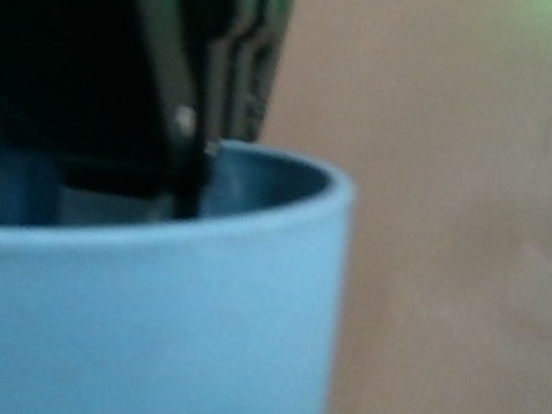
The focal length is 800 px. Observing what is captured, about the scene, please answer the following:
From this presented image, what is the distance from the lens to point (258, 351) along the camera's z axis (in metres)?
0.089

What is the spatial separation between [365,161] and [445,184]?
0.077 meters

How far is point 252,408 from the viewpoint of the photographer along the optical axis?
0.091 metres

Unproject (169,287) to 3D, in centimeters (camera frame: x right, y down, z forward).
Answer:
(-1.1, 0.8, 7.9)

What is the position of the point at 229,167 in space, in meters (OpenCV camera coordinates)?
(-0.008, -0.007, 0.137)

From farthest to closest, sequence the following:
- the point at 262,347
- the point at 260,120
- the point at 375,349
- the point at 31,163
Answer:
the point at 375,349
the point at 260,120
the point at 31,163
the point at 262,347

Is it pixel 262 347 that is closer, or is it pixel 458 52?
pixel 262 347

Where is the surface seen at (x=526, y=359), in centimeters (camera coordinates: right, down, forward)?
(20.0, 12.4, 69.7)

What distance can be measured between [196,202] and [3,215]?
3.6 centimetres

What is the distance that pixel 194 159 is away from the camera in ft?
0.440

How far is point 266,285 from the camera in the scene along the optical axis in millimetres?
88

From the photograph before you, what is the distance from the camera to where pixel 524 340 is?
2.284 feet

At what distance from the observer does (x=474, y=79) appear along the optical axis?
0.685m

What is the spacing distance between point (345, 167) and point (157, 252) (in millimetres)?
546

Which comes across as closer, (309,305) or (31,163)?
(309,305)

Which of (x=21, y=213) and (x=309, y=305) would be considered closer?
(x=309, y=305)

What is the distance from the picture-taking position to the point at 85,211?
13.7 cm

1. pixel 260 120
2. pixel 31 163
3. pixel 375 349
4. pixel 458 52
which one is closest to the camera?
pixel 31 163

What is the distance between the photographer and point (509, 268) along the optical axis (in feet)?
2.274

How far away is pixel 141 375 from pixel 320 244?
0.087 feet

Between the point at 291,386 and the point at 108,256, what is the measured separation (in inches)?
1.23

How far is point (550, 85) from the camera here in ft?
2.384

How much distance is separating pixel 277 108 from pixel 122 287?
52.1 centimetres
